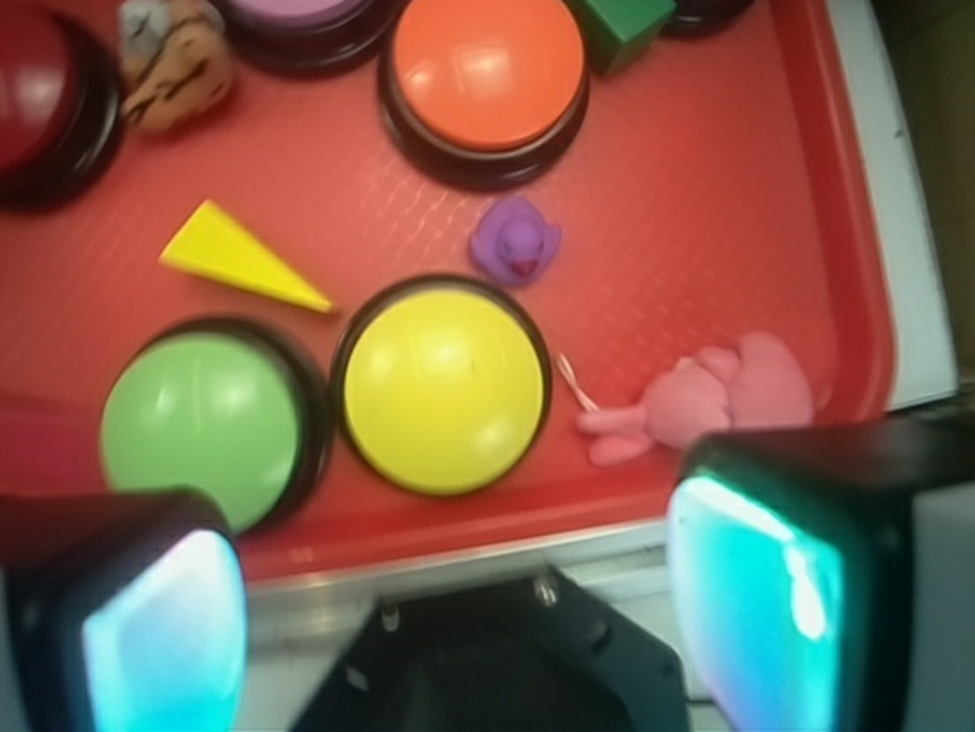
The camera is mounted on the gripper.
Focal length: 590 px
[request] Printing this photo line by line beginning at the top, would the yellow button near (x=445, y=386) start printing later than the orange button near (x=488, y=55)?
[reply] yes
[request] If each object's y is its pixel distance from the top edge of the image, which is nearer zero, the yellow button near (x=445, y=386) or the orange button near (x=488, y=55)?
[reply] the orange button
[request] In an unaltered print of this photo, which half, left or right, should you tell a friend to check for the part of the red tray near (x=709, y=193)?
[reply] right
